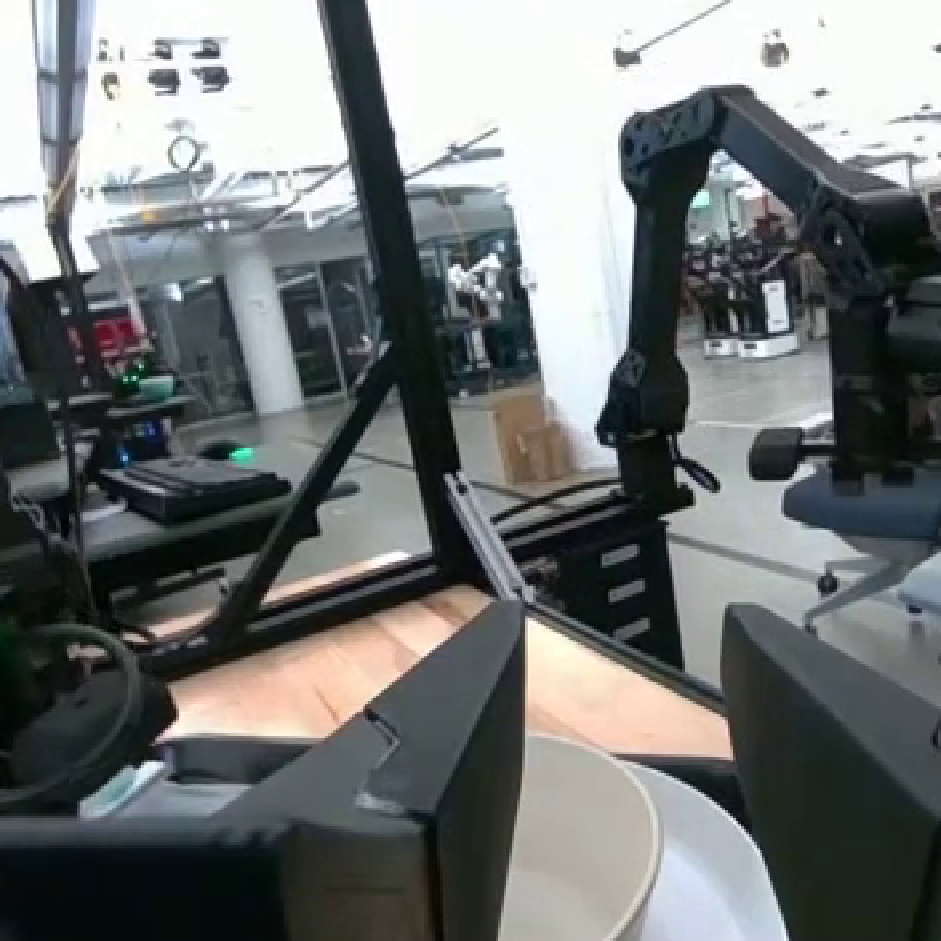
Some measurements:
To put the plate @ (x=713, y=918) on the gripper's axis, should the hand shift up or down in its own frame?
Move the gripper down.

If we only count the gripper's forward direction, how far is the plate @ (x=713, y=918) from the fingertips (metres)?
Close to 0.169 metres.

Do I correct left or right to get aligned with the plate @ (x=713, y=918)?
Hmm, right.

